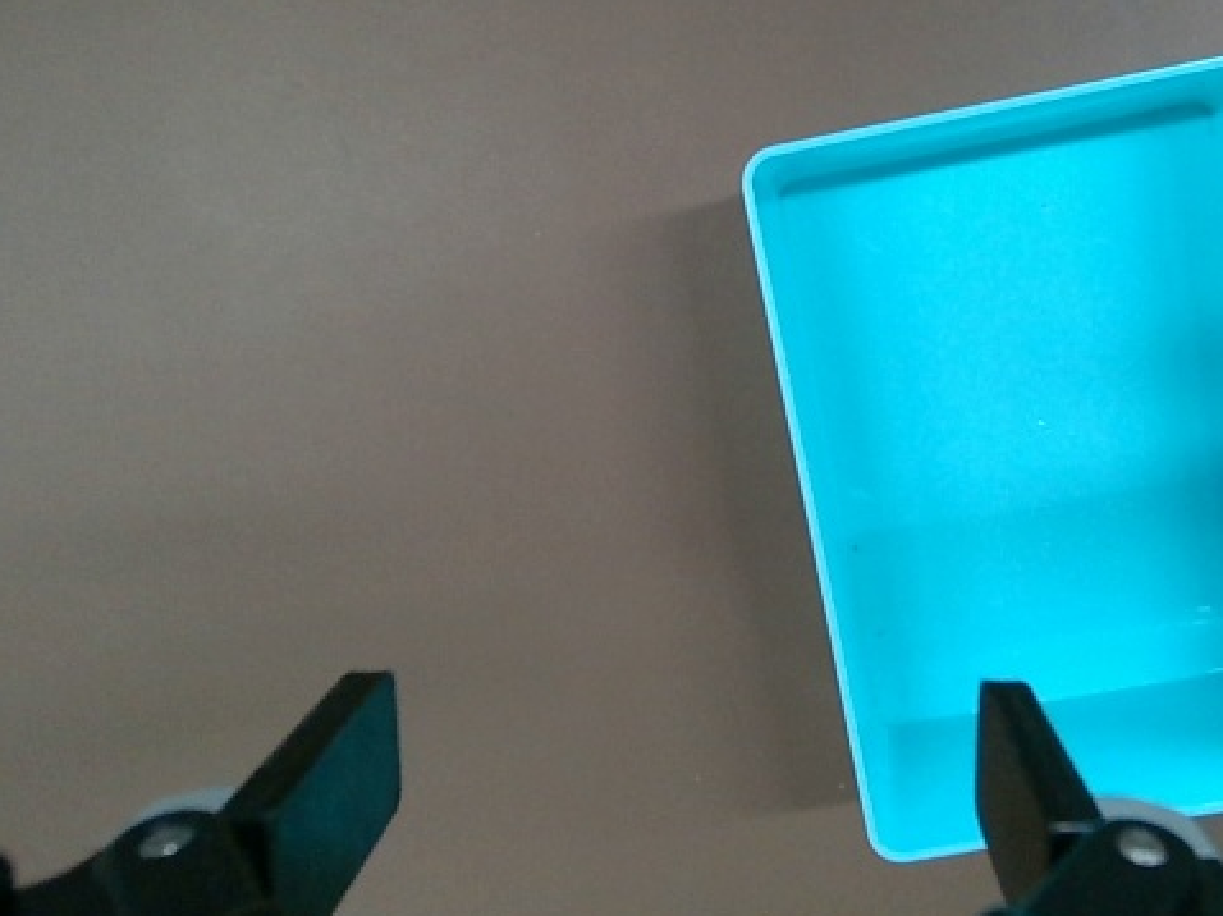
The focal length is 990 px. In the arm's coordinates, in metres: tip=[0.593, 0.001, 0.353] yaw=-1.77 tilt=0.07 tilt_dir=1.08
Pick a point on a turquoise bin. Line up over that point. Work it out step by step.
Turquoise bin: pixel (1070, 313)
Spot straight below the gripper: (778, 389)
Offset right in the image ~ 0.150 m
Offset up in the image ~ 0.037 m
Image right, in the arm's axes = (cos(yaw), sin(yaw)) = (cos(-1.77), sin(-1.77)) = (-0.198, -0.980)
Image up, in the arm's axes = (-sin(yaw), cos(yaw)) = (0.980, -0.198)
Move = offset right * image right + offset up * image up = 0.150 * (-0.198, -0.980) + 0.037 * (0.980, -0.198) = (0.007, -0.154) m
Goal = tip + move = (0.593, 0.001) + (0.007, -0.154) = (0.600, -0.153) m
Length of the move = sqrt(0.007**2 + (-0.154)**2) = 0.154 m
Lined up before moving (within 0.02 m)? 0.154 >= 0.02, so no
